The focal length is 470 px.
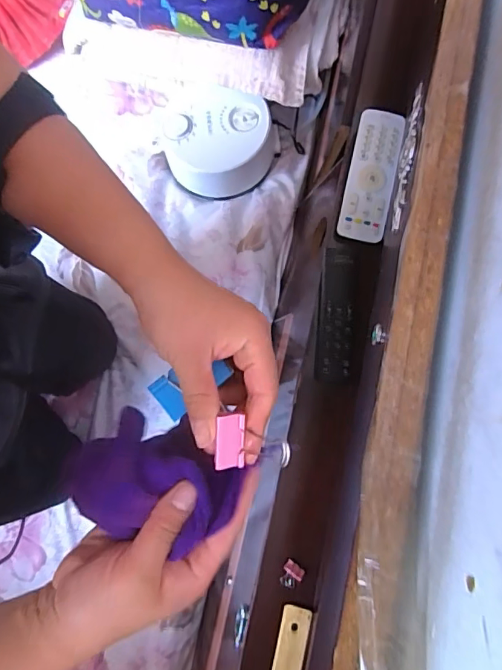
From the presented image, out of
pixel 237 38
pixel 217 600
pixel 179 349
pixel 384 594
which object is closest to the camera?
pixel 179 349

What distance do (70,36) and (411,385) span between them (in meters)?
0.903

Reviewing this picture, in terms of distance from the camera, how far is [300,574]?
499 mm

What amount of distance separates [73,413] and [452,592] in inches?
25.86

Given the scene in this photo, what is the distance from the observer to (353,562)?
1.171 feet

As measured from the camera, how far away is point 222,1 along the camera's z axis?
0.623 metres

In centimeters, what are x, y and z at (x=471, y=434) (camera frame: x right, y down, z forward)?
(15.0, 6.6, 32.7)

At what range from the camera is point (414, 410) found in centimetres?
37.0

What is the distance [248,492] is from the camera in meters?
0.303

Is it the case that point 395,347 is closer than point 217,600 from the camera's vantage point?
Yes

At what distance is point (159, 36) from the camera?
0.747 meters

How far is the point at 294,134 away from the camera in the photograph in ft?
2.766

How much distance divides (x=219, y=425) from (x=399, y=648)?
207 millimetres

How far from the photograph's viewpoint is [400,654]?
33.4cm

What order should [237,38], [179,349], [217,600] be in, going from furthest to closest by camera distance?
[217,600], [237,38], [179,349]

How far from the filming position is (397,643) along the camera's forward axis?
33.7 cm

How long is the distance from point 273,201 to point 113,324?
0.359m

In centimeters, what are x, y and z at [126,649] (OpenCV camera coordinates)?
(-19.8, 49.2, 76.7)

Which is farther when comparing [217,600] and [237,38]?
[217,600]

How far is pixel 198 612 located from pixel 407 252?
2.244 ft

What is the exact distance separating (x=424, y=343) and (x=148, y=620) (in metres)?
0.275

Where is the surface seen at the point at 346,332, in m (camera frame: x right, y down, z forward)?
(0.106, -0.006, 0.524)

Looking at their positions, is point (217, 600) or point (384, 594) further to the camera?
point (217, 600)
